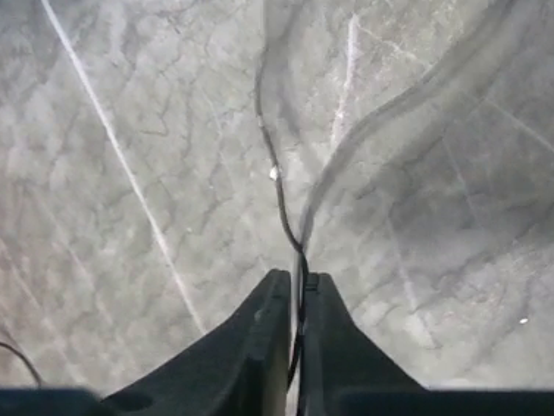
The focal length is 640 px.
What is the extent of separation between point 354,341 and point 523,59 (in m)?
0.07

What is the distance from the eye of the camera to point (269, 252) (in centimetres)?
18.2

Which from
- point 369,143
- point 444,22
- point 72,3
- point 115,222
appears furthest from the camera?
point 115,222

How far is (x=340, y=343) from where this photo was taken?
0.10 meters

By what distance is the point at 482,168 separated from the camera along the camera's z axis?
142 mm

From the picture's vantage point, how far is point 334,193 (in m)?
0.16

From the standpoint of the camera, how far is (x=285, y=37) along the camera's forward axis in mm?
150

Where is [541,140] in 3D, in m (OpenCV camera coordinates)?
(0.057, -0.015, 0.133)

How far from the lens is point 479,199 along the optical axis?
145 millimetres

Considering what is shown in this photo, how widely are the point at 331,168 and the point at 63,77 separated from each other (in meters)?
0.08

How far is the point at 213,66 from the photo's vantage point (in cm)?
16.3

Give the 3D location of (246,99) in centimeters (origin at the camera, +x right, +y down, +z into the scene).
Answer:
(-0.8, -2.8, 16.3)

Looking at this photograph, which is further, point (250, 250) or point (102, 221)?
point (102, 221)

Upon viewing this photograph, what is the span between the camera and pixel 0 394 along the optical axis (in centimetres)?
3.4

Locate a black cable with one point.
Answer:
(285, 206)

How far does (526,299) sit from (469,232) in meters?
0.02
